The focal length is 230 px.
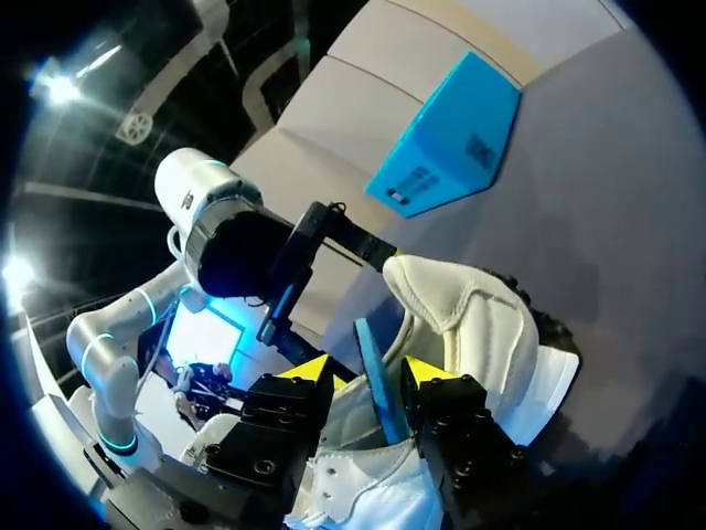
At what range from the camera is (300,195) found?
155.7cm

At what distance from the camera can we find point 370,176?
1818mm

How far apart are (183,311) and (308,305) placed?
3.827ft

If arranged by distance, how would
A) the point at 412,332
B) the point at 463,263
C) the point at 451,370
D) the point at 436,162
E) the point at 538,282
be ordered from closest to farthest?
the point at 451,370
the point at 412,332
the point at 538,282
the point at 463,263
the point at 436,162

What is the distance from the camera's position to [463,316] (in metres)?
0.10

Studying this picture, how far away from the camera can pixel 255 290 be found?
17.6cm

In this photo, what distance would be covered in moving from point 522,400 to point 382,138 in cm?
196.2

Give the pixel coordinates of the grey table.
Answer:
(629,221)

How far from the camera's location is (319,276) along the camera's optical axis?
166.0cm

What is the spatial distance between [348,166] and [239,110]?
4.92 meters

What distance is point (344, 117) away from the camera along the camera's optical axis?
5.273ft

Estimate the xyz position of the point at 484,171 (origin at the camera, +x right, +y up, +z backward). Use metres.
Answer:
(0.168, 0.144, -0.283)

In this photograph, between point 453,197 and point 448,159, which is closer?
point 448,159

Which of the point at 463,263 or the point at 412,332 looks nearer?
the point at 412,332

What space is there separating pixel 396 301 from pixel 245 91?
21.620ft

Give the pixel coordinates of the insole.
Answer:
(372, 358)

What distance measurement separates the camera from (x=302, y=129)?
165.9cm

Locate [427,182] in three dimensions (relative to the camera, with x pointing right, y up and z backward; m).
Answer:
(0.107, 0.160, -0.389)

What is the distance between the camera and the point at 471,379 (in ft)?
0.27
